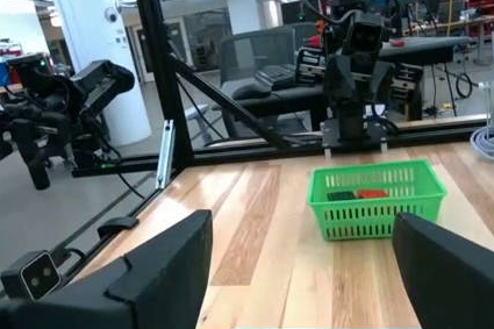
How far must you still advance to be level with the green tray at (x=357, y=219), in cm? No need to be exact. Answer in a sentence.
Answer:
The approach-axis offset between the TCP and the green tray at (x=357, y=219) is 29 cm.
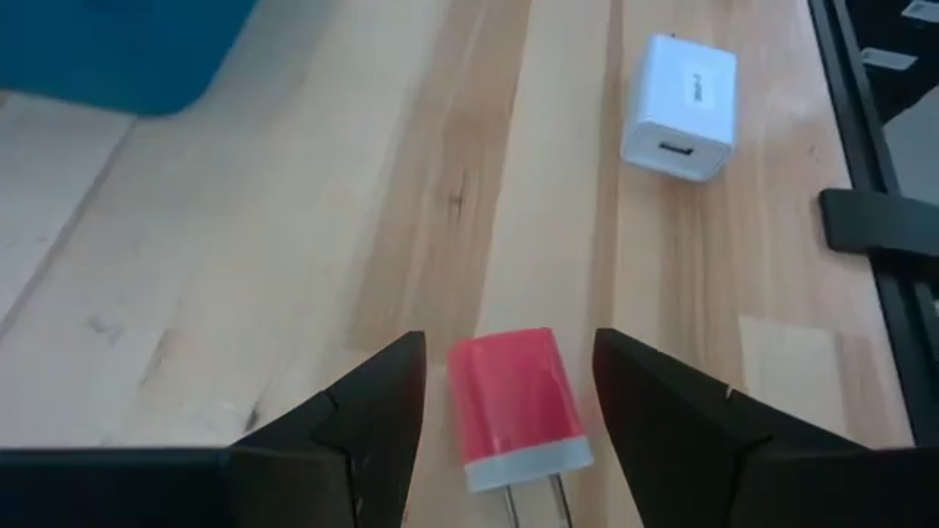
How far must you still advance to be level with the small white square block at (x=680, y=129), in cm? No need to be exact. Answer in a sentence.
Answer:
The approach-axis offset between the TCP and the small white square block at (x=680, y=129) is 9 cm.
